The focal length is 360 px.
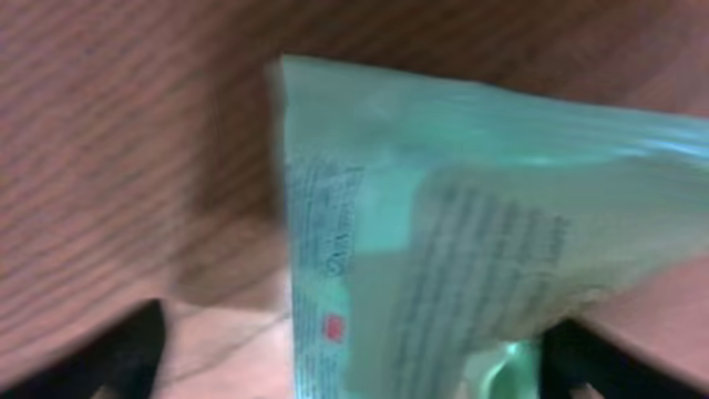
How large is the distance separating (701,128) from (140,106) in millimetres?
135

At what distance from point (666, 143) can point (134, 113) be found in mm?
127

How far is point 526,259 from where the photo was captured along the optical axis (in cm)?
8.5

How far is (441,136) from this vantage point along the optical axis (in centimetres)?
8.1

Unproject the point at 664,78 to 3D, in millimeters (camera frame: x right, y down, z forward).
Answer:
(69, -27, 79)

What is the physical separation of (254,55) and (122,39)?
34mm

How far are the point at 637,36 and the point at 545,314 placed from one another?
0.066 meters

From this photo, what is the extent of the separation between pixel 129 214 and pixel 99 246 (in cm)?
1.6

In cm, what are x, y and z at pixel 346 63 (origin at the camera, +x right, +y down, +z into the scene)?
(-0.1, -3.2, 8.5)

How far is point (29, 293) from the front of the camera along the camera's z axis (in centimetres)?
11.3

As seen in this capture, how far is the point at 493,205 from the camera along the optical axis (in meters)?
0.083

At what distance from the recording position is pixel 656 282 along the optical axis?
0.091m

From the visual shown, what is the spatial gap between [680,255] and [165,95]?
135 mm

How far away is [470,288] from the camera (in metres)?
0.088

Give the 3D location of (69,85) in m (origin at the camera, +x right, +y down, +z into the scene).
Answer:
(-0.074, -0.029, 0.094)

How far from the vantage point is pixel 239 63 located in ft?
0.287

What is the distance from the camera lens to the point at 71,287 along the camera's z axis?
0.364 feet

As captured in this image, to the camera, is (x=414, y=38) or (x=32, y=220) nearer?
(x=414, y=38)

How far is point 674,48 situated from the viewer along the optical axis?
0.077 meters

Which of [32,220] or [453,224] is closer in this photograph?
[453,224]
